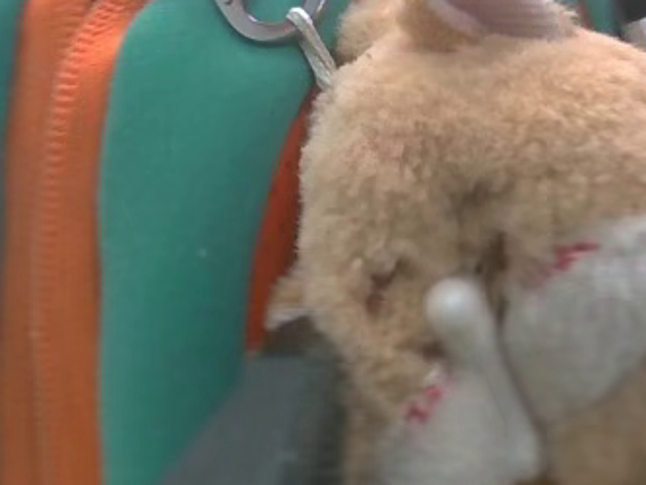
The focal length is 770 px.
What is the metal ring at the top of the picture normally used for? It is normally used for attaching or hanging things, such as a charm or keys.
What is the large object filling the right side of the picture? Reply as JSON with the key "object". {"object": "plush toy"}
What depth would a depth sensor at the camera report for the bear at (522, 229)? 8.1 centimeters
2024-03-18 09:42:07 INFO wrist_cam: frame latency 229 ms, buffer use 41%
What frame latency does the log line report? 229 ms
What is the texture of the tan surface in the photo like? It is fuzzy and fluffy, with short, slightly curly pile.
